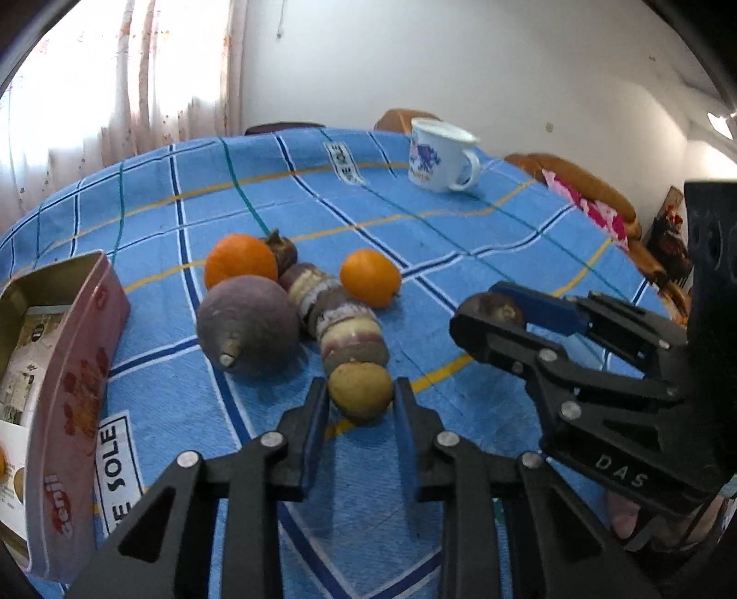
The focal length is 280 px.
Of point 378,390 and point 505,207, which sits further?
point 505,207

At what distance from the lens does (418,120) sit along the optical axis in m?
0.34

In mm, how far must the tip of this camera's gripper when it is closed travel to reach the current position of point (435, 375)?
46

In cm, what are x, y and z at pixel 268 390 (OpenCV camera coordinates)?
(-4.6, 3.8, 13.2)

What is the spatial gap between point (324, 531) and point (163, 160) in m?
0.41

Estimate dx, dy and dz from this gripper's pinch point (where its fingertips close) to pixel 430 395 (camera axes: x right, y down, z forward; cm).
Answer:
(3.7, 0.7, 1.0)

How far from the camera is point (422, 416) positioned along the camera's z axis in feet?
0.30

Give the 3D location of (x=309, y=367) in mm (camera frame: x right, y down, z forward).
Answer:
(-27, 27, 145)

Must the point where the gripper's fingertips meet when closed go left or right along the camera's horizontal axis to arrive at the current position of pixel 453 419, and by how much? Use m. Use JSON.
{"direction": "right", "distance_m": 0.048}

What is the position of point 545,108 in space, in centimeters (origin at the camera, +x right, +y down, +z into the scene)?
(178.1, -198.4, 170.6)

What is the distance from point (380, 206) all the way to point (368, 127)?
7.448 feet

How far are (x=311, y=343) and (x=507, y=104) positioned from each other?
9.347ft

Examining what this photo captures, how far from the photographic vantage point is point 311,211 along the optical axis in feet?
0.89

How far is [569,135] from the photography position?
1842mm

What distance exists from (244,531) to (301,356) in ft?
0.36

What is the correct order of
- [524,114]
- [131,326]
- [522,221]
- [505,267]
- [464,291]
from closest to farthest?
[131,326], [464,291], [505,267], [522,221], [524,114]

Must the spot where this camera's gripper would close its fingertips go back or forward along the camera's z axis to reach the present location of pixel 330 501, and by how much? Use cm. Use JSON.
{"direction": "back", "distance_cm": 3.4}

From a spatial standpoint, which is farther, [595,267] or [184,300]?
[595,267]

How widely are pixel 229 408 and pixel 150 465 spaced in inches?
2.07

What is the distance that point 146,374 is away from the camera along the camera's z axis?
4.82 inches

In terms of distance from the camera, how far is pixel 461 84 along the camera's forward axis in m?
1.68

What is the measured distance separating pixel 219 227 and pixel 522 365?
0.858 feet

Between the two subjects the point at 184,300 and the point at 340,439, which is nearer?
the point at 340,439

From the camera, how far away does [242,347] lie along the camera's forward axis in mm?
109

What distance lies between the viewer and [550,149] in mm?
2005

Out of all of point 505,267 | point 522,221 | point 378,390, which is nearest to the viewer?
point 378,390

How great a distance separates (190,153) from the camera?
0.901 feet
